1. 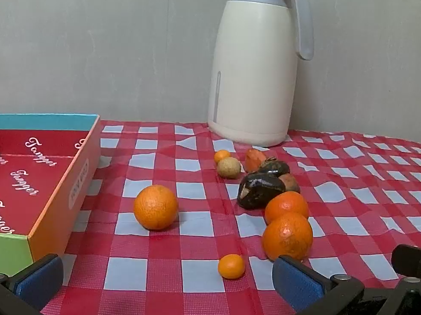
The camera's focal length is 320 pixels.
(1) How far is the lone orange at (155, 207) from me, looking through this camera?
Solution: 26.6 centimetres
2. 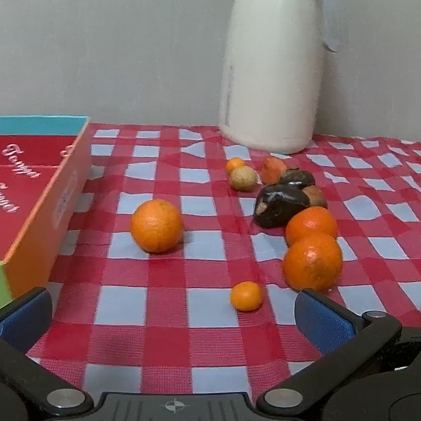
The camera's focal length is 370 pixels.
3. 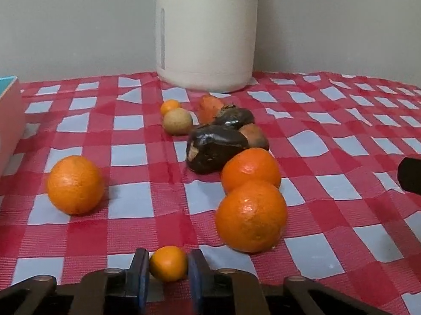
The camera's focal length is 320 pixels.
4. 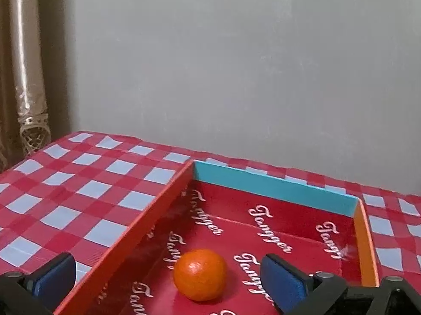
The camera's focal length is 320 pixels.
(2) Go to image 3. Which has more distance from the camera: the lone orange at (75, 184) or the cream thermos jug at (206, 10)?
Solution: The cream thermos jug
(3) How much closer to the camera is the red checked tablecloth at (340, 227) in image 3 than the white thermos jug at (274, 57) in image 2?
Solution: 19.9 centimetres
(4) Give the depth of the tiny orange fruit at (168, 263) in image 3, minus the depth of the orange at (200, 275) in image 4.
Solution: -5.1 centimetres
